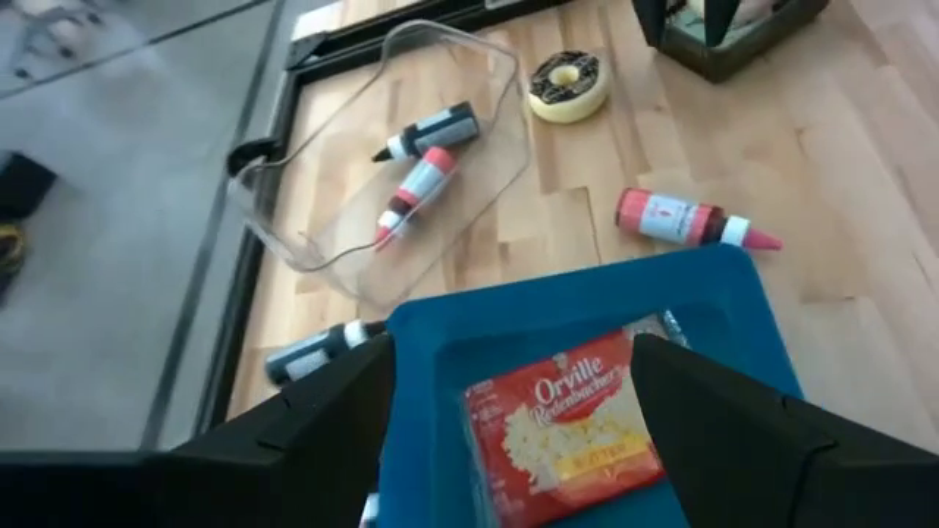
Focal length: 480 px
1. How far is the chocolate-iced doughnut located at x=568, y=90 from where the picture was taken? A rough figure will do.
Estimated at 18 inches.
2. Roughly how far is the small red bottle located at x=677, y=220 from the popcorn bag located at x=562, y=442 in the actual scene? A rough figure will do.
Best guess: 7 inches.
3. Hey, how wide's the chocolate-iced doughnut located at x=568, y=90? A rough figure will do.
I'd estimate 3 inches.
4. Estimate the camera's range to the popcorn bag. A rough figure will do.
Estimated at 13 inches.
